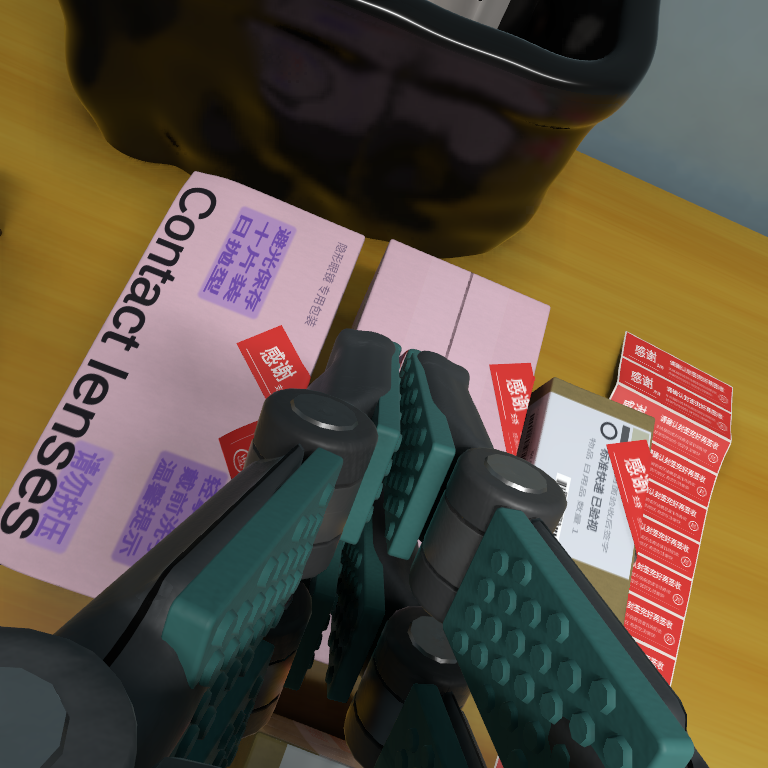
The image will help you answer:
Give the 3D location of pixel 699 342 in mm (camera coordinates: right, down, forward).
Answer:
(230, -30, 475)

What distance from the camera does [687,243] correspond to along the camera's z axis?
1.658ft

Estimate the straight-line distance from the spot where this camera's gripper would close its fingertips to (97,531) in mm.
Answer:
174

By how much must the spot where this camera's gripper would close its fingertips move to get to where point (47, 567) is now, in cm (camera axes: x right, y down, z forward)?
(-12.5, 5.1, 12.2)

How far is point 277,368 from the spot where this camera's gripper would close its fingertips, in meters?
0.18

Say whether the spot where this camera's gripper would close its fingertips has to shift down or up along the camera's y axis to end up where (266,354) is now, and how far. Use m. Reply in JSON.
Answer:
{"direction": "up", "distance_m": 0.033}

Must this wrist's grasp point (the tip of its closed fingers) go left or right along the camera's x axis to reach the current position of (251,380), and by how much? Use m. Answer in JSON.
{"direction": "left", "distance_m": 0.056}

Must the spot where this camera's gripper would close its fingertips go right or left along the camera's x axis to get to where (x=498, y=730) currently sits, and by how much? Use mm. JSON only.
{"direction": "right", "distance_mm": 16}

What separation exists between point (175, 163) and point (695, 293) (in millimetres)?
382

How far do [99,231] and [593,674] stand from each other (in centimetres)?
40.2

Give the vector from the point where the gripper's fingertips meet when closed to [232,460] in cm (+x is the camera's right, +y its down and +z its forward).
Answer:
(-3.5, 0.0, 3.8)

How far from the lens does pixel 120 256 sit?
39.1 cm

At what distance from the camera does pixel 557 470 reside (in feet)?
1.00

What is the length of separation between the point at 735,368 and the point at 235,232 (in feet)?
1.21

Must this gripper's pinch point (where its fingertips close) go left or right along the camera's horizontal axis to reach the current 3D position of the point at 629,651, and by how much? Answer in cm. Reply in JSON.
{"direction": "right", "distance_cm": 2.7}

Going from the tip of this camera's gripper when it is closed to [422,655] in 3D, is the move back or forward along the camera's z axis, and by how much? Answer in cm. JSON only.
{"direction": "back", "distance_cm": 3.3}

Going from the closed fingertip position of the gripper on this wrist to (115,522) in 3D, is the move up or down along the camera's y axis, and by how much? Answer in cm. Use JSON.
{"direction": "down", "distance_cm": 3.6}

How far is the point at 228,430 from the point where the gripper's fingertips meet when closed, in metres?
0.17

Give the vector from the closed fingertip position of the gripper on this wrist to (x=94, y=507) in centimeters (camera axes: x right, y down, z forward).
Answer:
(-11.2, 3.0, 13.3)

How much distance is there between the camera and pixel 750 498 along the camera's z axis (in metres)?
0.44
